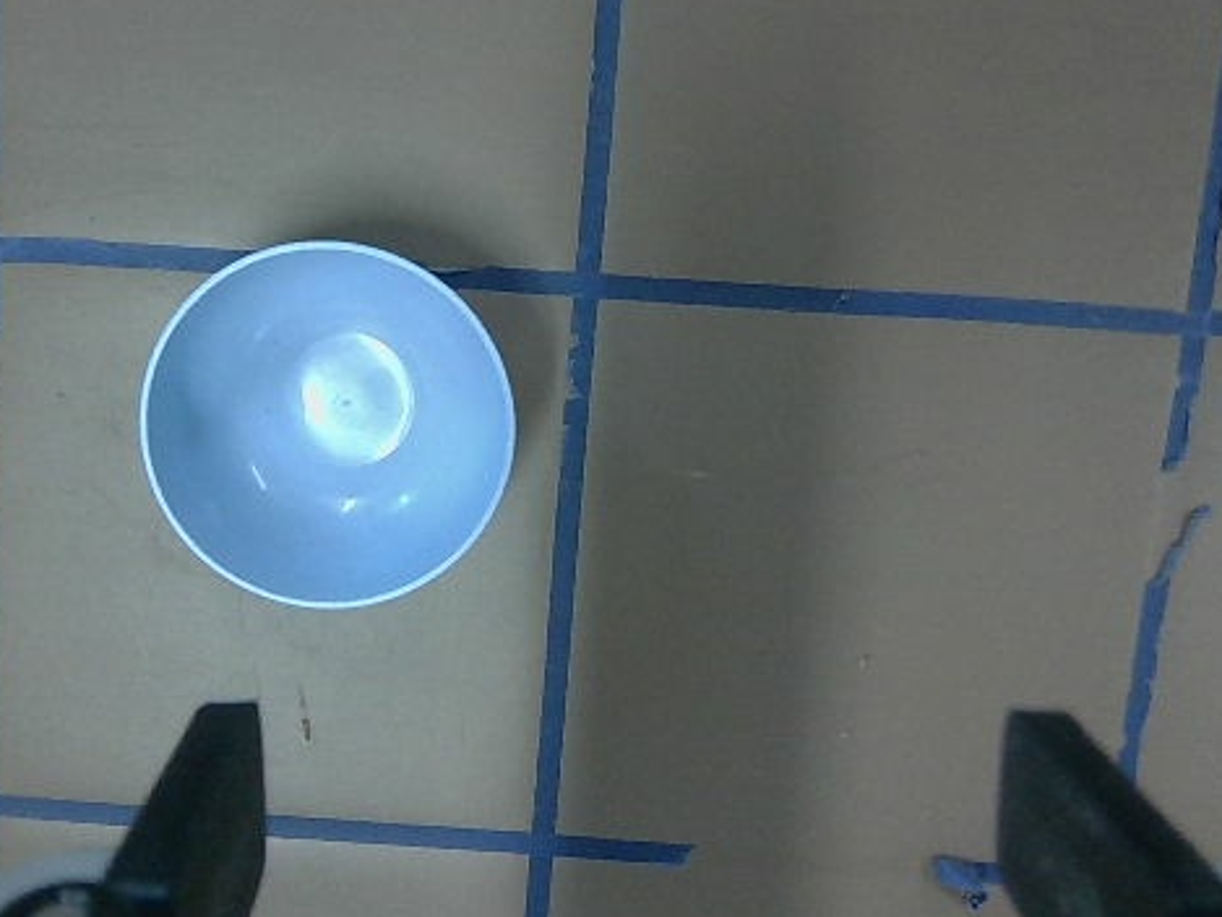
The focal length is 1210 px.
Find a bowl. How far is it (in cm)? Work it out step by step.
Pixel: (329, 420)
Endpoints: (142, 424), (514, 424)
Apparent size = 514 − 142 = 372 px
True size ≈ 13.5 cm
Depth = focal length × true size ÷ apparent size = 1210 × 13.5 ÷ 372 = 43.9 cm
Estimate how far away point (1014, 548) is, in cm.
48.9
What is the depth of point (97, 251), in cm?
48.2
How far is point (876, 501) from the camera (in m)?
0.488
